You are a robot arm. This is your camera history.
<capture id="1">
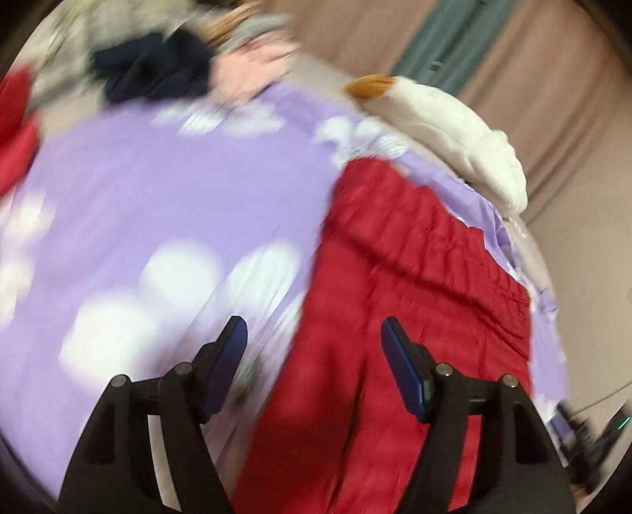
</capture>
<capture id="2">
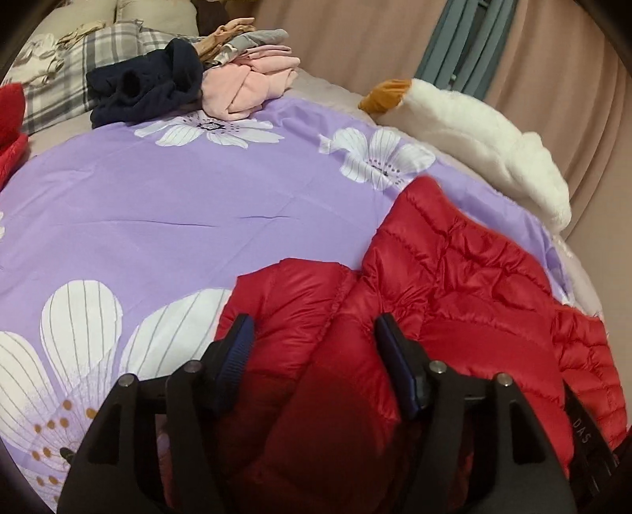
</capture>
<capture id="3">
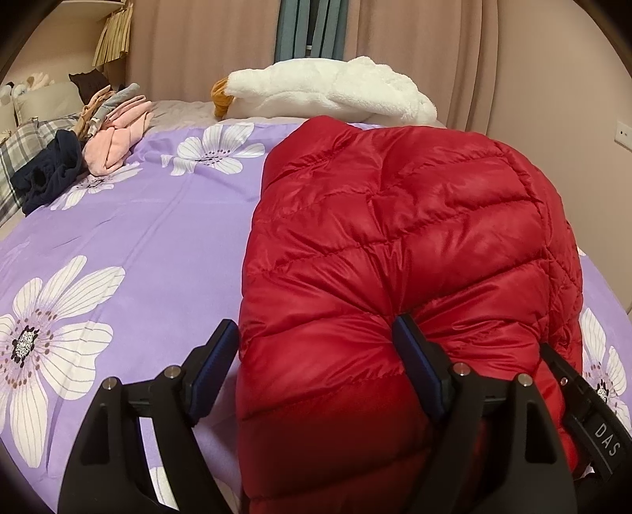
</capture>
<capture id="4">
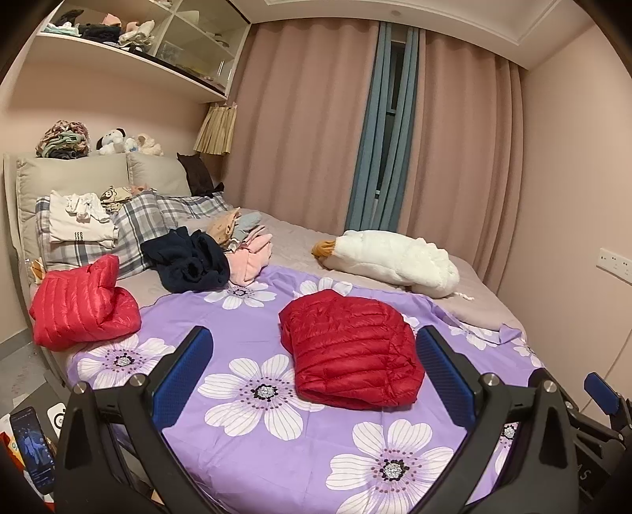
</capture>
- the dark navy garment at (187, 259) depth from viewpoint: 28in.
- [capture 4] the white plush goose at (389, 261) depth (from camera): 34in.
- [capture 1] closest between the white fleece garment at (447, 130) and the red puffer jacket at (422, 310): The red puffer jacket.
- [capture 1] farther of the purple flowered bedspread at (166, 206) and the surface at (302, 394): The purple flowered bedspread at (166, 206).
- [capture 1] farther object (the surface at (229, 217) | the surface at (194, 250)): The surface at (229, 217).
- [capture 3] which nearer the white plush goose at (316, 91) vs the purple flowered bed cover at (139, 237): The purple flowered bed cover.
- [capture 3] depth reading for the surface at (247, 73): 18in.
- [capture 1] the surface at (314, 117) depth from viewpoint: 18in.
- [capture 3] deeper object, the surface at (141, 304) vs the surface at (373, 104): The surface at (373, 104).
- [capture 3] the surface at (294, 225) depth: 5in.
